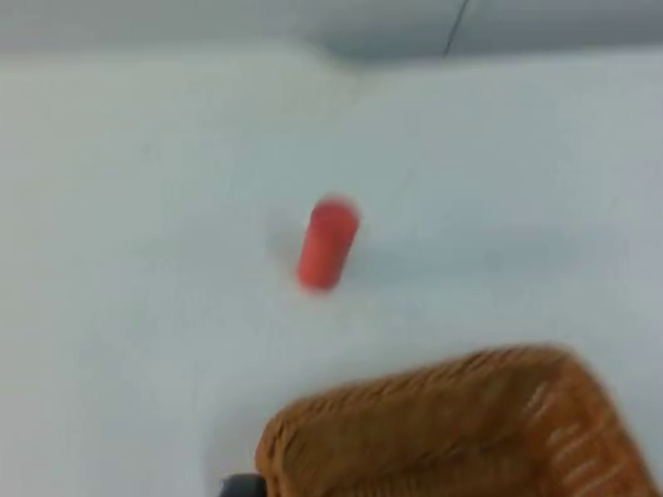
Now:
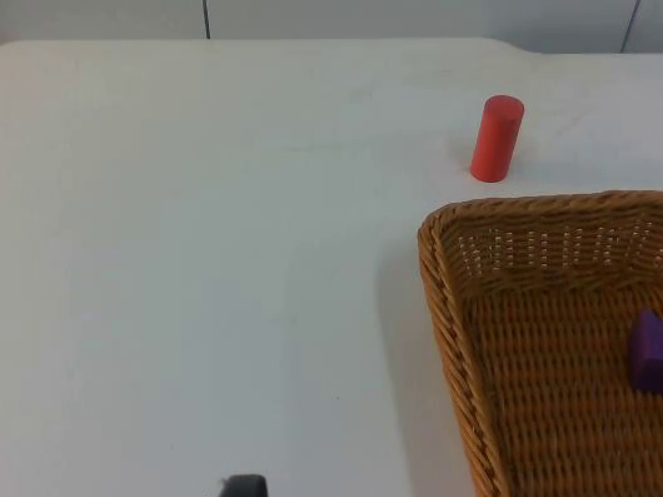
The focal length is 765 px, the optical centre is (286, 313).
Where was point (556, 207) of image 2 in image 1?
[414, 394]
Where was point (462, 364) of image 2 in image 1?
out of view
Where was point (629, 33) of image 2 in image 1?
[456, 29]
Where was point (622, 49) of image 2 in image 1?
[446, 49]
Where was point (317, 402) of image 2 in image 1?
out of view
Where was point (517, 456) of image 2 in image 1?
out of view
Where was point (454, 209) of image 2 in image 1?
[297, 417]
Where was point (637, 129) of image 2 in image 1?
[476, 187]
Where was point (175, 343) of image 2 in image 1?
out of view
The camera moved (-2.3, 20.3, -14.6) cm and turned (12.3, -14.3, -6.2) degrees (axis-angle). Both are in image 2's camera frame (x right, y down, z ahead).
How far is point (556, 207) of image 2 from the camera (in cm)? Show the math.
In image 1: (414, 394)
Lens distortion: small
Corrected for the turn = (414, 394) rotated by (-12.3, 14.3, 6.2) degrees = (616, 608)
Parallax in y = 608 - 207 = 401 px
Pixels from centre = 608 - 313 = 295 px
Depth = (focal length * move down - pixels from centre * move ahead) / parallax = (765 * 20.3 - 295 * (-14.6)) / 401 = (15529.5 - (-4307)) / 401 = 19836.5 / 401 = 49.5 cm
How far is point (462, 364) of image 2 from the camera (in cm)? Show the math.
In image 1: out of view, so can't triangulate
Depth by eye ≈ 41.9 cm
